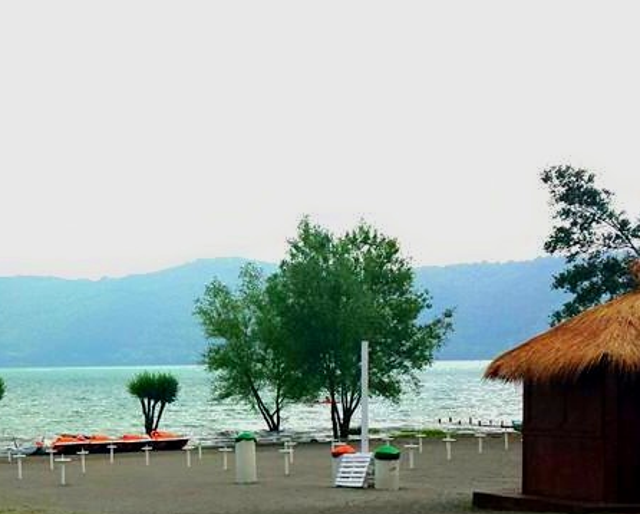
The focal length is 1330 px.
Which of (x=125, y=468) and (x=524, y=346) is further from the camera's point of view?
(x=125, y=468)

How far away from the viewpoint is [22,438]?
75476 mm

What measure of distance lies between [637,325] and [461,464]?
16768mm

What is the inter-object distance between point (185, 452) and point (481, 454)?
11.9 metres

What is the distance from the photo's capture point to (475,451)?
143ft

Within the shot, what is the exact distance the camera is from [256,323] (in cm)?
6438

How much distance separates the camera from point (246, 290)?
220ft

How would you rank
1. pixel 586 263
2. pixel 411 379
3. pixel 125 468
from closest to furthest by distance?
pixel 125 468
pixel 586 263
pixel 411 379

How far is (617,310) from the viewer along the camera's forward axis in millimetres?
21296

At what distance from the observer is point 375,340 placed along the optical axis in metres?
59.4

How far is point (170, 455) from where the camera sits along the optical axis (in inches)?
1824

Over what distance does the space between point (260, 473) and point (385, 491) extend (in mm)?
8236

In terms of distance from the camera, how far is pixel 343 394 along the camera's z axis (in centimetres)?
5889

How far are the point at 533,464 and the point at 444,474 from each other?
10882mm

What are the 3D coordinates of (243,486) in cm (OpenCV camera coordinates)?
(-173, 515, 2990)

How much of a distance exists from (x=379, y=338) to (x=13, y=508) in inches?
1389

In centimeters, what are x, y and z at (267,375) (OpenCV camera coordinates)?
(-255, 575, 6462)

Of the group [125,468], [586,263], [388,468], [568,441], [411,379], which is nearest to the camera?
[568,441]

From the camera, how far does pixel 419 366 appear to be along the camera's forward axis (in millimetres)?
60384

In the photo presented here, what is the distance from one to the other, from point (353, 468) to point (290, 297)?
99.0ft

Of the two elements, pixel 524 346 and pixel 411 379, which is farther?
pixel 411 379

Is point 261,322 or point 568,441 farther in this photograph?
point 261,322

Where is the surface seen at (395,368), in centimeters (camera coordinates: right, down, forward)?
(341, 503, 6017)
